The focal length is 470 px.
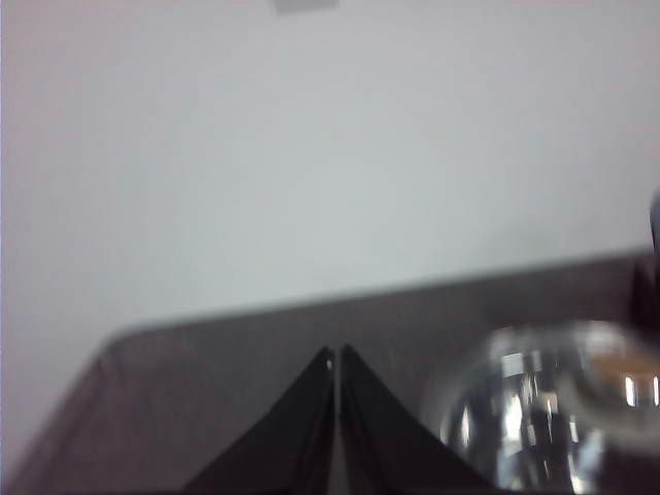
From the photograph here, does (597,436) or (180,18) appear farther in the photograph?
(180,18)

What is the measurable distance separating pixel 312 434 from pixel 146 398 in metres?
0.643

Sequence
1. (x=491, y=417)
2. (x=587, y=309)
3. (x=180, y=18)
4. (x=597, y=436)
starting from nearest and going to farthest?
1. (x=597, y=436)
2. (x=491, y=417)
3. (x=180, y=18)
4. (x=587, y=309)

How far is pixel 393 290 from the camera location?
32.35 inches

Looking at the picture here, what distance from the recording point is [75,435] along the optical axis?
0.589m

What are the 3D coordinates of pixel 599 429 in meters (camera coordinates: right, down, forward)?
(0.146, 0.104, 0.268)

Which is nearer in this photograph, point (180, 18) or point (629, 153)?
point (180, 18)

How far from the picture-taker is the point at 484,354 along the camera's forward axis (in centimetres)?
39.1

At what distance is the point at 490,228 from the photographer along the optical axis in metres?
0.792

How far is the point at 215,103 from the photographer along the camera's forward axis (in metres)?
0.682

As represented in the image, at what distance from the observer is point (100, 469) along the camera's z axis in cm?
52.9

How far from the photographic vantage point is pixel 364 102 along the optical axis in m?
0.699

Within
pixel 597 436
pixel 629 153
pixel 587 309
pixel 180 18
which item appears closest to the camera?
pixel 597 436

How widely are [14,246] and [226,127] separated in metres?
0.381

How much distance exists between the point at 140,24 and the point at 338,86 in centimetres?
28.1

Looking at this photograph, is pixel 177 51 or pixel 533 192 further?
pixel 533 192

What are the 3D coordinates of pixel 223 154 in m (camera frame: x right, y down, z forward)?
(-0.181, -0.140, 0.707)

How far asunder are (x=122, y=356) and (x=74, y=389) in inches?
3.23

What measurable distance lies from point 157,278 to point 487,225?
55.3cm

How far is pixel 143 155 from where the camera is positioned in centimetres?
69.8

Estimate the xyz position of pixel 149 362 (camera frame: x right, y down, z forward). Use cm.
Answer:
(-29.7, 17.7, 71.9)

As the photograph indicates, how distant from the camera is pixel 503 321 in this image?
2.284 feet

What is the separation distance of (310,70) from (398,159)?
18.6cm
